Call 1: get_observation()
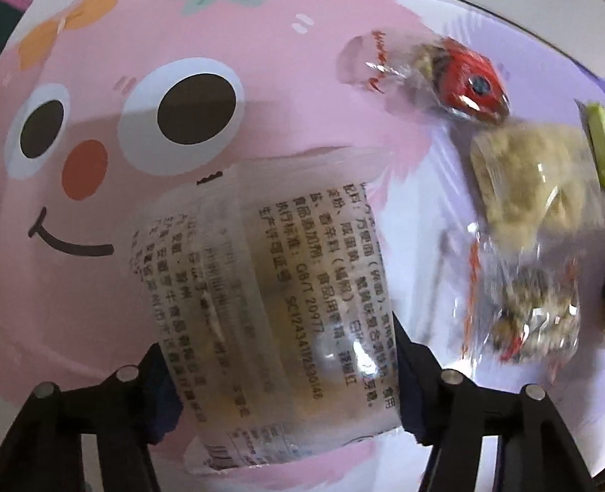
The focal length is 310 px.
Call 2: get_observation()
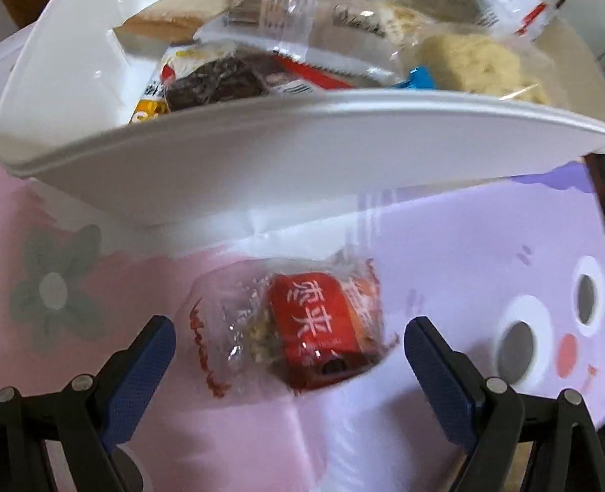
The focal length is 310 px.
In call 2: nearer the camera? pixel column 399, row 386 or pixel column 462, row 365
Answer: pixel column 462, row 365
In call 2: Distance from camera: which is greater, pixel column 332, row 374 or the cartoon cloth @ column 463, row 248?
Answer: the cartoon cloth @ column 463, row 248
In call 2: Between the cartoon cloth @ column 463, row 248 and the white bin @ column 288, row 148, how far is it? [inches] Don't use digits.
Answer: five inches
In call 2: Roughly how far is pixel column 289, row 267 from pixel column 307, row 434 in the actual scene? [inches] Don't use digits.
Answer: three inches
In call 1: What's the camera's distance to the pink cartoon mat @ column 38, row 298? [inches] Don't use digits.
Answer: five inches
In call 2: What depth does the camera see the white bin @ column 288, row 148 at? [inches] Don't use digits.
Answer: three inches
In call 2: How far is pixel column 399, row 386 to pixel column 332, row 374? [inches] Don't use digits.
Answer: two inches
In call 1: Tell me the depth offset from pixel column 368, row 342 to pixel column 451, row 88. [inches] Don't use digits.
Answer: one inch
